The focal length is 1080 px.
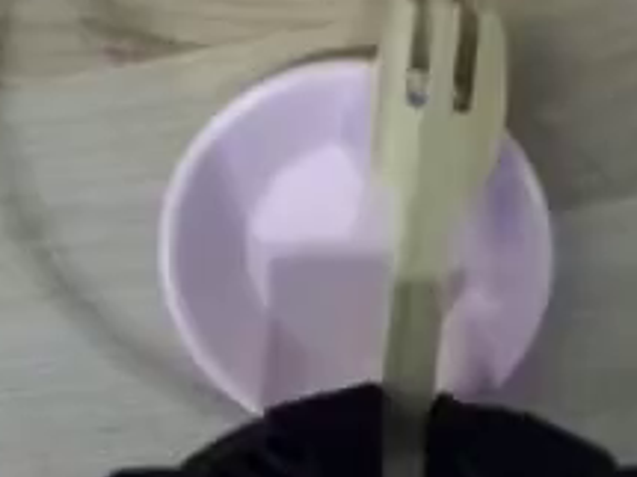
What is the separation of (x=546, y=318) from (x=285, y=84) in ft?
0.245

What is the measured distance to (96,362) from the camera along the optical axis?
0.240 m

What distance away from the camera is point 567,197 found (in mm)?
223

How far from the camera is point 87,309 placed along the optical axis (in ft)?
0.778

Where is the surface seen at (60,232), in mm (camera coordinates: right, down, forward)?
(-54, -1, 233)

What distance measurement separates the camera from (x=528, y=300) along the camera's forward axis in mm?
219

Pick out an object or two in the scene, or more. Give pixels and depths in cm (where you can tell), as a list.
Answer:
- light wooden fork (419, 253)
- pink plate (294, 253): 22.6 cm

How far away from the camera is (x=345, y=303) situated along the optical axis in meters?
0.228

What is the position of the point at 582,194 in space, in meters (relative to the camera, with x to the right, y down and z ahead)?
(0.055, -0.009, 0.223)

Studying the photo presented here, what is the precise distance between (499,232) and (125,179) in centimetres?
7.8

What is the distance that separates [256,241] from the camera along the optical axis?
0.226 metres

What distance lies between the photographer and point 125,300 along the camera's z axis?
0.236 m

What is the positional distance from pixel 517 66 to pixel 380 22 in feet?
0.094

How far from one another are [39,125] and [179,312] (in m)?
0.047

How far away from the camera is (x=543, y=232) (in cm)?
21.5
